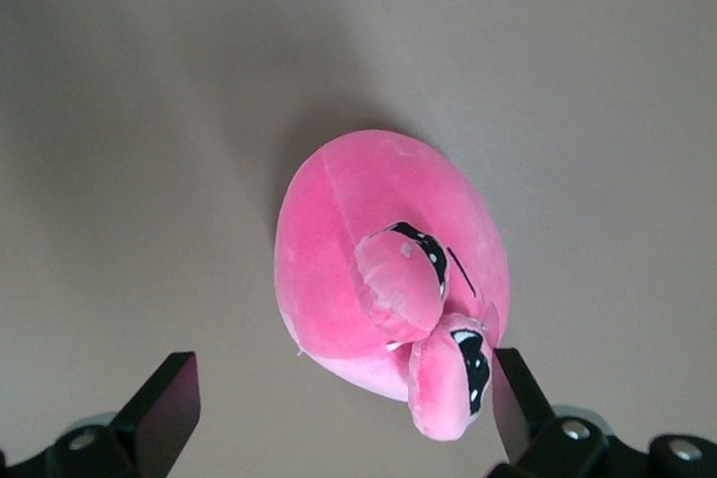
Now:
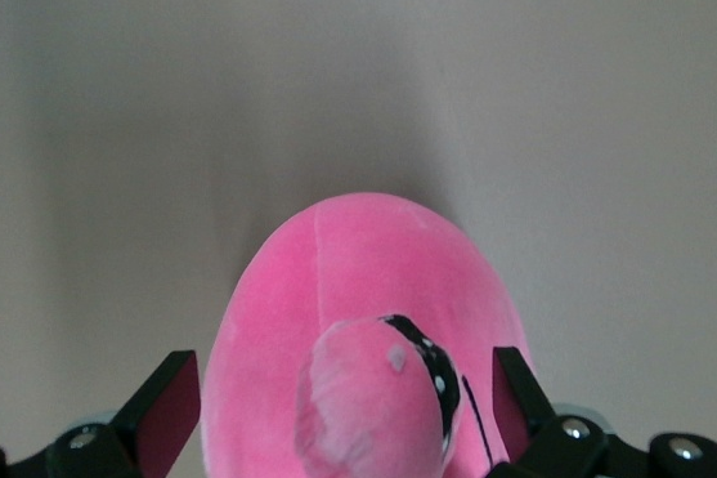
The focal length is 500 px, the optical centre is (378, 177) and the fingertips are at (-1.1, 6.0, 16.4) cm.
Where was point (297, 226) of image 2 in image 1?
[313, 171]
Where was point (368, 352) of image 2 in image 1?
[389, 250]
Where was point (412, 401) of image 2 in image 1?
[420, 271]
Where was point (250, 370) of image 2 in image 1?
[312, 275]
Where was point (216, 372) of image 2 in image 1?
[287, 282]
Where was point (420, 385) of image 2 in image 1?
[422, 262]
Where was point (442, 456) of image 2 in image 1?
[441, 294]
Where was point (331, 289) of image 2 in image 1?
[352, 213]
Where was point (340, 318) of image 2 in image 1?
[365, 233]
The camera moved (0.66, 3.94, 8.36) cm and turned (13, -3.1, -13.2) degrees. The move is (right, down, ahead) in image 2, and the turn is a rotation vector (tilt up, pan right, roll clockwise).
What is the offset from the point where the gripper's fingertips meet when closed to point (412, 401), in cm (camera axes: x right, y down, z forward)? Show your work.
Match in image 1: (420, 271)
Lens distortion: small
Without the rotation = (420, 271) rotated by (-13, 3.1, 13.2) degrees = (413, 407)
Shift in y = 407 − 401 = 6 px, too small to triangulate
Depth by eye ≈ 17.1 cm
Right of the camera = (x − centre x) × depth ÷ focal length = (412 − 378) × 17.1 ÷ 500 = 1.2 cm
Down from the camera = (y − centre y) × depth ÷ focal length = (401 − 177) × 17.1 ÷ 500 = 7.7 cm
From the fingertips = (right, down, depth) − fingertips = (1.2, 7.7, 17.1) − (-1.1, 6.0, 16.4) = (2.3, 1.7, 0.7) cm
Would closing now pinch that exact spot? no
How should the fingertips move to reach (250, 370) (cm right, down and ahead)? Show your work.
Match in image 1: (312, 275)
Lens distortion: small
Without the rotation = (312, 275) rotated by (-13, 3.1, 13.2) degrees = (300, 382)
Shift in x = 300 − 250 = 50 px
Pixels from centre = 300 − 378 = -78 px
Depth = (focal length × move right − pixels from centre × move ahead) ÷ shift = (500 × 0.66 − (-78) × 8.36) ÷ 50 = (330 − (-652.08)) ÷ 50 = 982.08 ÷ 50 = 19.6 cm
Right of the camera = (x − centre x) × depth ÷ focal length = (250 − 378) × 19.6 ÷ 500 = -5.0 cm
Down from the camera = (y − centre y) × depth ÷ focal length = (370 − 177) × 19.6 ÷ 500 = 7.6 cm
From the fingertips = (right, down, depth) − fingertips = (-5.0, 7.6, 19.6) − (-1.1, 6.0, 16.4) = (-3.9, 1.6, 3.2) cm
Would closing now pinch that exact spot? no
